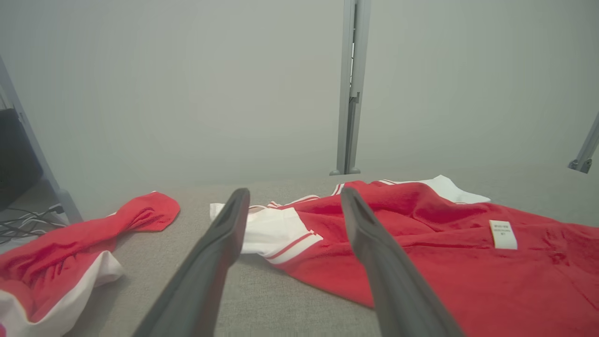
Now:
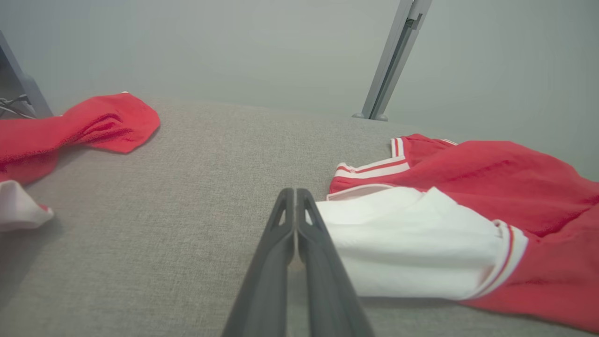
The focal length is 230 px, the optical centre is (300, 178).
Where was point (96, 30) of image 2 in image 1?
[120, 148]
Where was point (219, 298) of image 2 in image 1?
[229, 300]
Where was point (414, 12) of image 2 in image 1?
[354, 92]
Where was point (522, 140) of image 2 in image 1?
[480, 162]
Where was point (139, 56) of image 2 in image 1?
[154, 161]
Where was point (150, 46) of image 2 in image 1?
[162, 153]
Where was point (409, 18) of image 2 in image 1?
[351, 96]
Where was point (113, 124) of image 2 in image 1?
[150, 213]
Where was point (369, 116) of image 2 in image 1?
[344, 170]
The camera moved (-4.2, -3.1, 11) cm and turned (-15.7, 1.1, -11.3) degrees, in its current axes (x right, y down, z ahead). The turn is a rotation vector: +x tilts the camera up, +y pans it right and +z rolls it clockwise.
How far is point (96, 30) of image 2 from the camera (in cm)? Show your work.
Same point in image 1: (120, 148)
Lens distortion: too large to triangulate
Depth ≈ 52.6 cm
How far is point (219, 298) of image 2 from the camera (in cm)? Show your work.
Same point in image 1: (229, 300)
Lens distortion: small
Corrected for the turn = (229, 300) rotated by (15.7, -1.1, 11.3) degrees = (216, 214)
Shift in y = 214 - 298 = -84 px
Pixels from centre = 214 - 178 = 36 px
Depth = (focal length · move down - pixels from centre · move ahead) / shift = (230 · (-3.1) - 36 · 11) / (-84) = (-713 - 396) / (-84) = -1109 / (-84) = 13.2 cm
